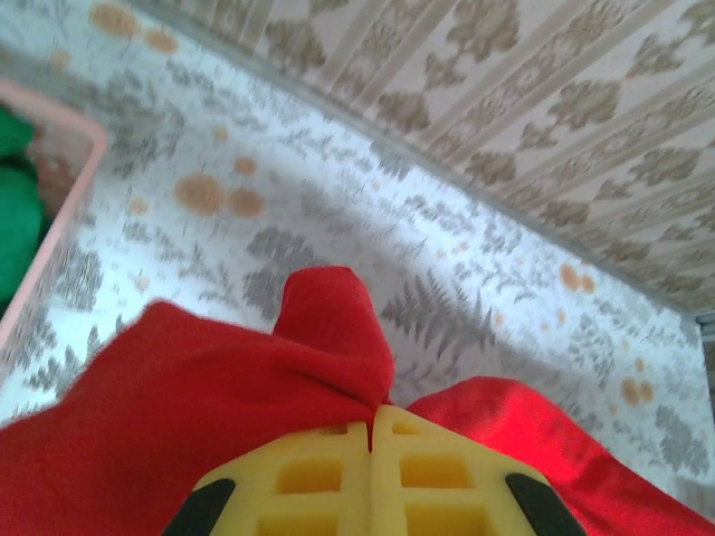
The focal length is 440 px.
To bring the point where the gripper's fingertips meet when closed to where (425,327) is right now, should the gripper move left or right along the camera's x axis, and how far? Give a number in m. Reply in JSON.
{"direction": "right", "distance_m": 0.066}

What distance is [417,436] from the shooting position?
7.7cm

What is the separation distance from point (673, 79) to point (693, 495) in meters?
0.558

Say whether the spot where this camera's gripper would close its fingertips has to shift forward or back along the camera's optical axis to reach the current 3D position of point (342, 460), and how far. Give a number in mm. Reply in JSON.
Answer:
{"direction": "back", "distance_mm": 24}

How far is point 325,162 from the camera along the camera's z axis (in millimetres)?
464

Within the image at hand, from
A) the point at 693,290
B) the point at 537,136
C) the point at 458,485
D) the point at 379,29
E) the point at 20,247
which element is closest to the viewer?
the point at 458,485

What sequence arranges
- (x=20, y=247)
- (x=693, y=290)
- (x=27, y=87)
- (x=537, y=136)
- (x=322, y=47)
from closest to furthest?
(x=20, y=247)
(x=27, y=87)
(x=322, y=47)
(x=537, y=136)
(x=693, y=290)

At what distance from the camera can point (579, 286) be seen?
61.9 centimetres

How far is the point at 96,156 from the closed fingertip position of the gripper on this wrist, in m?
0.269

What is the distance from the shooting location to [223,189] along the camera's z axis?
39.9 centimetres

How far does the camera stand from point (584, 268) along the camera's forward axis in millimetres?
638

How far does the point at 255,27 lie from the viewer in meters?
0.451

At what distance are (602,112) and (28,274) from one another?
52.0 centimetres

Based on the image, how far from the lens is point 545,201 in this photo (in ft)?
1.977

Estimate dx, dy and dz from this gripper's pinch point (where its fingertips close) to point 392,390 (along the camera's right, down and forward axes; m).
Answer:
(0.029, 0.084, 0.329)

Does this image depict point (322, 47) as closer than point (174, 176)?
No

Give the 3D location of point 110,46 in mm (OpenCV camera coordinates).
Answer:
(-225, -199, 386)

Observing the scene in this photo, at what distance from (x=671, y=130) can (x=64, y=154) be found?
56.3 cm

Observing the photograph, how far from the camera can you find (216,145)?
408 mm

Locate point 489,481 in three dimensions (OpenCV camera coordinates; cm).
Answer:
(1.9, 3.1, 6.2)

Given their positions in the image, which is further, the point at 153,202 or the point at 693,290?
the point at 693,290

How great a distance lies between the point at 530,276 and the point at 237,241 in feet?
1.251

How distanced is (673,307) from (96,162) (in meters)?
0.865

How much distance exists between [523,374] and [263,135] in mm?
397

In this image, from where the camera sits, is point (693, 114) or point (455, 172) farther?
point (455, 172)

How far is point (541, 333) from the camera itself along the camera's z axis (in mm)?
550

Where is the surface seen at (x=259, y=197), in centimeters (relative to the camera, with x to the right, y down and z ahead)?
(-9.7, -6.8, 41.5)
